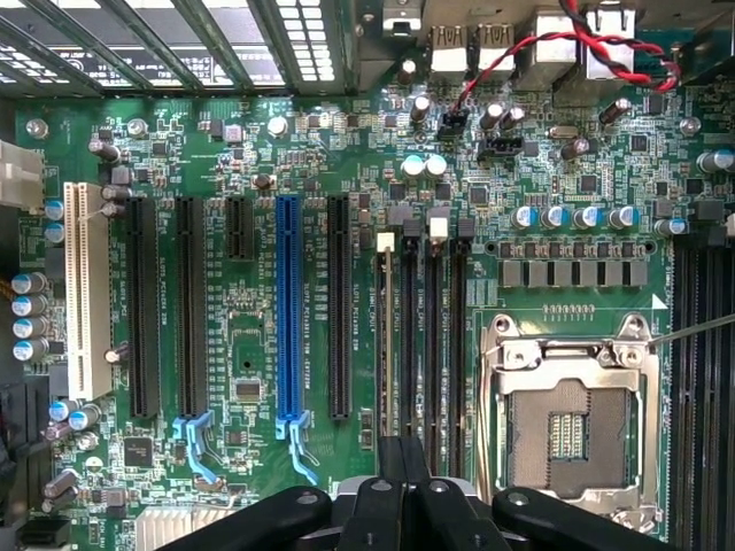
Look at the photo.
(1) How far is point [350, 409] from me, looking through this camera? In cm, please.
Solution: 19.0cm
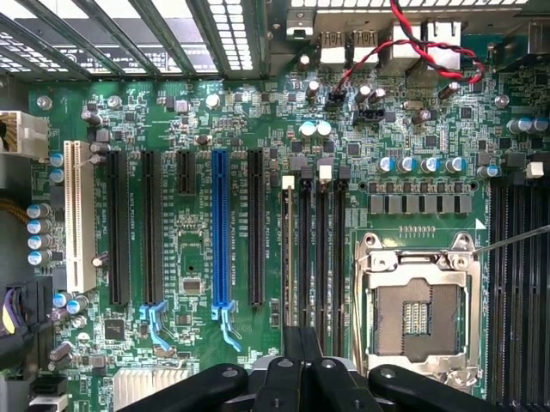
(2) How far is point [13, 237] from me, looking through this camera? In cm, please.
Solution: 19.4cm
